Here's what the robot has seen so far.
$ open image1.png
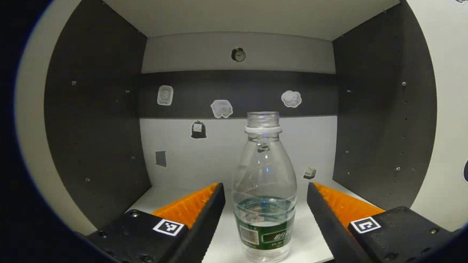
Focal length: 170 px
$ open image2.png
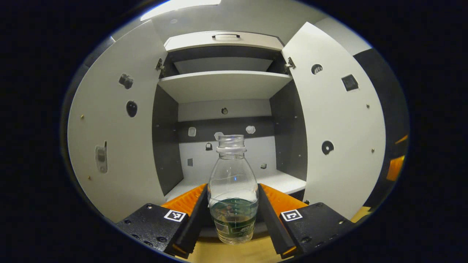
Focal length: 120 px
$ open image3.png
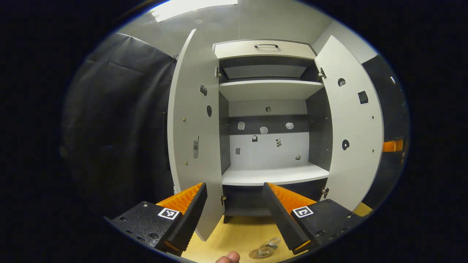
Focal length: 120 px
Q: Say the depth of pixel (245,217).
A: ~0.400 meters.
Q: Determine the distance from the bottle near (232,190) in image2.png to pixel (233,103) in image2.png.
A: ~0.529 meters.
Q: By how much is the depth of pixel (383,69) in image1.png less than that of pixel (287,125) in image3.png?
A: 0.449 meters.
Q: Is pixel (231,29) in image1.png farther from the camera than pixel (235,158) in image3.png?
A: No.
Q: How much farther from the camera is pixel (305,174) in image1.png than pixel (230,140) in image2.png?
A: 0.276 meters.
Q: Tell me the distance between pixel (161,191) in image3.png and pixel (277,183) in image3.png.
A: ~0.736 meters.
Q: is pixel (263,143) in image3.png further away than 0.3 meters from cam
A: Yes.
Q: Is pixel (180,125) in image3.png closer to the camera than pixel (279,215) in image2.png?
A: No.
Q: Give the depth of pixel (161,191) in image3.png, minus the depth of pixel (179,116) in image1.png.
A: 0.242 meters.
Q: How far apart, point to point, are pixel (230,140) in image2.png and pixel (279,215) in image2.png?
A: ~0.100 meters.
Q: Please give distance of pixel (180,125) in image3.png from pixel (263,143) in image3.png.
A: ~0.543 meters.
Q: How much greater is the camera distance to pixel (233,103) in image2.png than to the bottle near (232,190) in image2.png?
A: ~0.469 meters.
